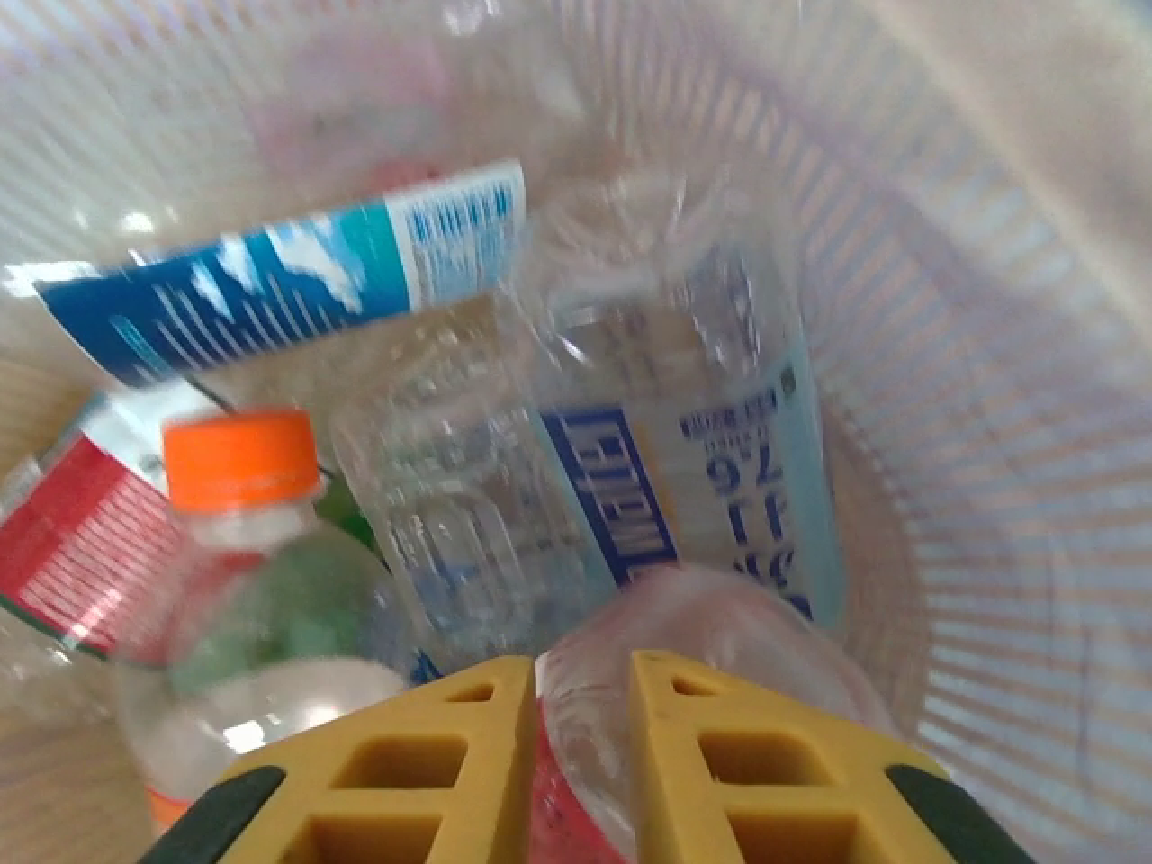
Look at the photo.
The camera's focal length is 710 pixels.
Camera distance of the orange cap? Use inches. No need to be exact. Its depth is about 5 inches.
